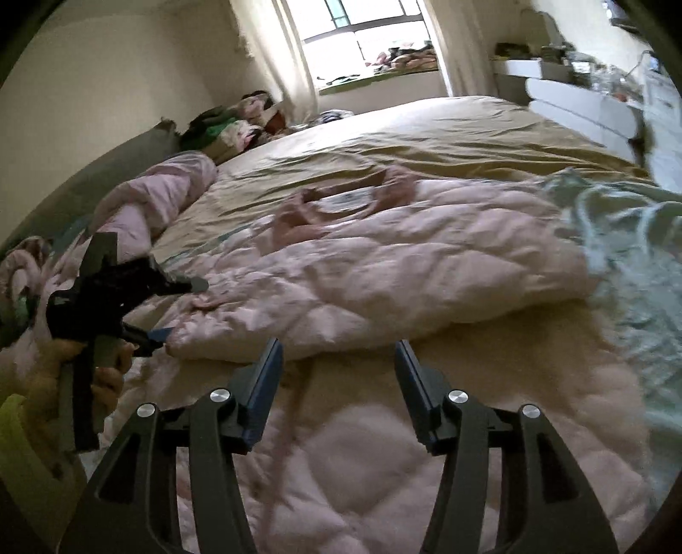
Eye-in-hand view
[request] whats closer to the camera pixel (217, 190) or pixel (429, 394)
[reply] pixel (429, 394)
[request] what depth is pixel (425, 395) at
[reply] about 8.0 cm
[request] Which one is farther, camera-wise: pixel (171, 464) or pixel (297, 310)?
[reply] pixel (297, 310)
